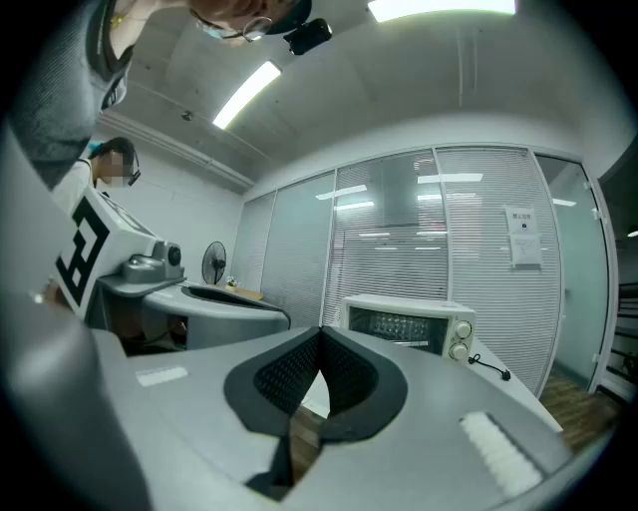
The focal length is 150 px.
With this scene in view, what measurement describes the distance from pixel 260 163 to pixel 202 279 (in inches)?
102.45

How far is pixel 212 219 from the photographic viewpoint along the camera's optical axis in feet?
8.055

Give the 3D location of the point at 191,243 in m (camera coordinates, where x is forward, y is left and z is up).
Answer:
(2.144, 2.254, 0.188)

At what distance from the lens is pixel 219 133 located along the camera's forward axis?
202.0 cm

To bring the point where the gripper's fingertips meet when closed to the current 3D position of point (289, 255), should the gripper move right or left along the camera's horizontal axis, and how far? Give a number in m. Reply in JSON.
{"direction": "left", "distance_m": 0.389}

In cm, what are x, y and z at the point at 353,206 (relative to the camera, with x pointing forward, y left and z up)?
(147.1, -32.8, 48.5)

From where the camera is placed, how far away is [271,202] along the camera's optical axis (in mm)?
2290

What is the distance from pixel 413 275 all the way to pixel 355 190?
3.314 feet

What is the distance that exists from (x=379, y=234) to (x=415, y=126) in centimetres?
131.6

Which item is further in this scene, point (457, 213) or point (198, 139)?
point (198, 139)

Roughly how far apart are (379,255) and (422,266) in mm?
364

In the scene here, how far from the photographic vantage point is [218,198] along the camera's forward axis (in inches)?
99.78

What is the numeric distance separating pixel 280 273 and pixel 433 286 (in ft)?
5.417

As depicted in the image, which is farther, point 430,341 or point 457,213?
point 457,213

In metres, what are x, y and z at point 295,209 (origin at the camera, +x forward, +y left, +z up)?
(1.942, 0.341, 0.596)

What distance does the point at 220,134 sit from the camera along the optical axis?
6.713 feet

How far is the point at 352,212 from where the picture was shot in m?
1.468

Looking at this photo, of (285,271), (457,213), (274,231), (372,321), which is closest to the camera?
(372,321)

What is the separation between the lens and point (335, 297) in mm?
1424

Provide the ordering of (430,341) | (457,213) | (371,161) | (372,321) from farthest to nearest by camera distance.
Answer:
1. (371,161)
2. (457,213)
3. (372,321)
4. (430,341)

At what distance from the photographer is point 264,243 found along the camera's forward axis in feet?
7.229

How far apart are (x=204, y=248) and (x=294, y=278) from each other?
1932 mm

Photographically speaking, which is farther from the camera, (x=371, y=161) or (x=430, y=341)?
(x=371, y=161)

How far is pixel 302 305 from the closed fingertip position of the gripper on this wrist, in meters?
1.624

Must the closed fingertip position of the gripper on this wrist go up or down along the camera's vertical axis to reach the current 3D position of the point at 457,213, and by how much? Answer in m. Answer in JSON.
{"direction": "up", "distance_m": 0.374}

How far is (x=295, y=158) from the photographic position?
7.080 ft

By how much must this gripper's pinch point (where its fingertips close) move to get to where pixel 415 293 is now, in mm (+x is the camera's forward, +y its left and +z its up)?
(923, -731, -256)
